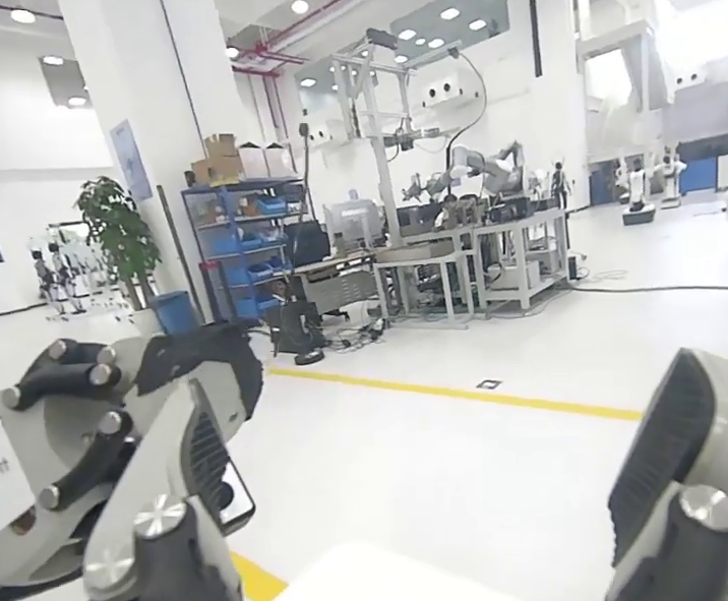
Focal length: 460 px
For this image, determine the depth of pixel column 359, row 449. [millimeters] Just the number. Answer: 2194
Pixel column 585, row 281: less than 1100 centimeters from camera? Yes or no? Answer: yes
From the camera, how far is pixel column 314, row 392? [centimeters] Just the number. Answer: 311.0
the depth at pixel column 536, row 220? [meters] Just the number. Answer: 3.933
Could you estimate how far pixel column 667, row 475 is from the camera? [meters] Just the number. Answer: 0.071
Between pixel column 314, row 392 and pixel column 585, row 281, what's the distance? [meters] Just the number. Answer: 3.061
